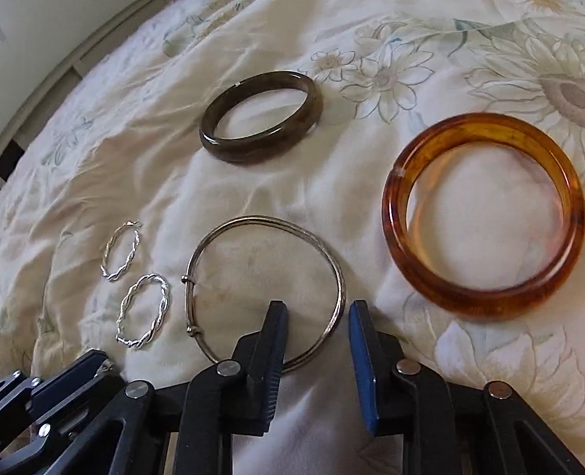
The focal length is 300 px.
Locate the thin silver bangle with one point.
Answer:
(268, 290)

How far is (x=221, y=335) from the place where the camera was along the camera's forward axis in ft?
0.37

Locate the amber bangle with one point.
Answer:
[483, 217]

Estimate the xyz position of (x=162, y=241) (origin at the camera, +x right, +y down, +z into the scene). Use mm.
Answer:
(-69, 2, 151)

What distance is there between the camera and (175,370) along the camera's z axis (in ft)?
0.37

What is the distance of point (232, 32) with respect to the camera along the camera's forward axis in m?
0.21

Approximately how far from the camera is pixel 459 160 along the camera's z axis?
0.322 feet

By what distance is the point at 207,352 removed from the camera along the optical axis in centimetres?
11.2

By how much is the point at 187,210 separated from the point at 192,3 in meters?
0.70

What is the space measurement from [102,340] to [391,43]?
244mm

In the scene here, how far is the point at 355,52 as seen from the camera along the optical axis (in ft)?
0.55

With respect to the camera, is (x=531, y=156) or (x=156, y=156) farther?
(x=156, y=156)

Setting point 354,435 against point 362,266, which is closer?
point 354,435

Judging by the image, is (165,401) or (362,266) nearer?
(165,401)

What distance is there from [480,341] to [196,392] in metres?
0.08

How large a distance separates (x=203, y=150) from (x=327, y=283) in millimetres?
114

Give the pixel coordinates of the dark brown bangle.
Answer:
[260, 116]

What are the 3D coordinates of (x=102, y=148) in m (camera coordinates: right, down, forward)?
(-0.137, -0.062, 0.181)

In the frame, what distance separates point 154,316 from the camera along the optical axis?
0.13 metres

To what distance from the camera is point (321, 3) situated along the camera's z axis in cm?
23.5
